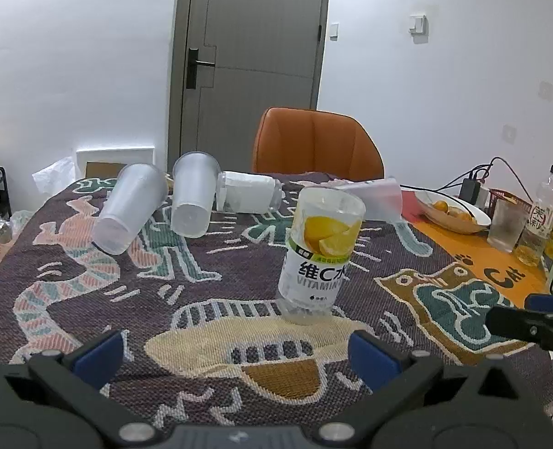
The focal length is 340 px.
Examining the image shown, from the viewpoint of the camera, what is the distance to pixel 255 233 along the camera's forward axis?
1.618 feet

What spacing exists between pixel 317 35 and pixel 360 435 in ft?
7.093

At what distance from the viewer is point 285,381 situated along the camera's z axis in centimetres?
25.8

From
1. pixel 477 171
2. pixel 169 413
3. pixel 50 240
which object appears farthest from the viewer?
pixel 477 171

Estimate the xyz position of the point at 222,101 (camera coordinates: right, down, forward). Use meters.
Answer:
(-0.291, -0.700, 1.820)

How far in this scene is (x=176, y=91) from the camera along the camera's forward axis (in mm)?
1711

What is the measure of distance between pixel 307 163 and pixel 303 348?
86.0 centimetres

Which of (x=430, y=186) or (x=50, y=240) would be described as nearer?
(x=50, y=240)

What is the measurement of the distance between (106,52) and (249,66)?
0.800m

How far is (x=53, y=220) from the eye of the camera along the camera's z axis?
45.1cm

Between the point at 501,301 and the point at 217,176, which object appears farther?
the point at 217,176

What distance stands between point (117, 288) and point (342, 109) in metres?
1.686

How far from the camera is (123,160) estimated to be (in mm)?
1717

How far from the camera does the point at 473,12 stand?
877 millimetres

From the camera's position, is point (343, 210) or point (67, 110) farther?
point (67, 110)

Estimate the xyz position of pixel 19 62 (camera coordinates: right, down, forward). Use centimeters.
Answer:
(-133.6, -92.7, 129.5)

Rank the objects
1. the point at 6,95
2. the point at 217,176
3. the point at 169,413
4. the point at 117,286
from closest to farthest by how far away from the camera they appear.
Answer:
the point at 169,413 < the point at 117,286 < the point at 217,176 < the point at 6,95

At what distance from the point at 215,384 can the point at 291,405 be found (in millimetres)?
63

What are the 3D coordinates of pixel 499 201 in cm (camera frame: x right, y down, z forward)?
(49.9, -6.1, 64.0)

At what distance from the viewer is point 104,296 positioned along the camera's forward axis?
31.2cm

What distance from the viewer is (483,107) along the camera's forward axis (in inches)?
36.93

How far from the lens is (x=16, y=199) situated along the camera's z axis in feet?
5.137

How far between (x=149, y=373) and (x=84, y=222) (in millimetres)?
308
